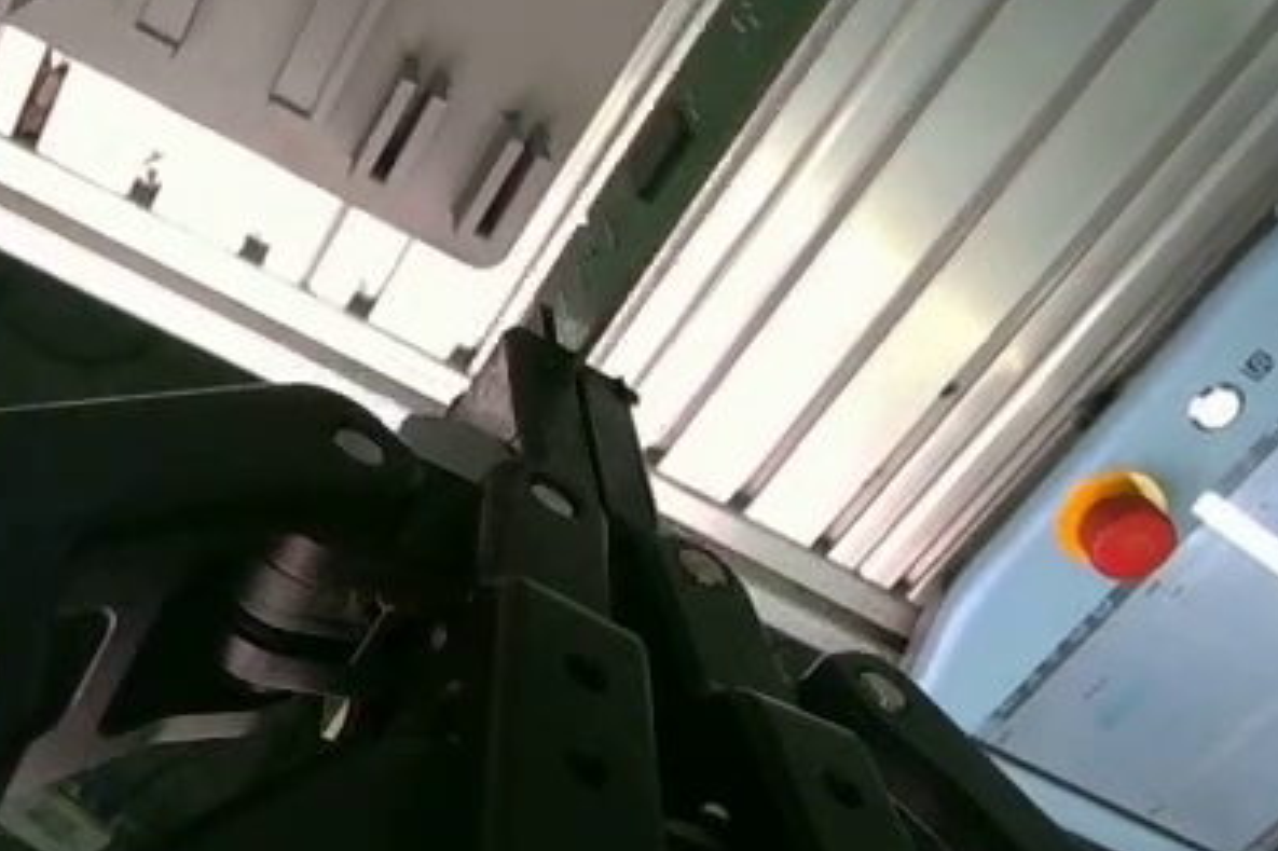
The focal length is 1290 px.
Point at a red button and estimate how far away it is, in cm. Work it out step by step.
Pixel: (1130, 538)
Edges: (1095, 506), (1156, 568)
Size in pixels = sqrt((1156 - 1095)^2 + (568 - 506)^2) = 87 px
Actual size ≈ 2.9 cm
Depth = focal length * actual size / size in pixels = 1290 * 2.9 / 87 = 43.0 cm
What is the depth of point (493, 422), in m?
0.156
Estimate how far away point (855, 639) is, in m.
0.513
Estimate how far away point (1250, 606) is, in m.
0.469
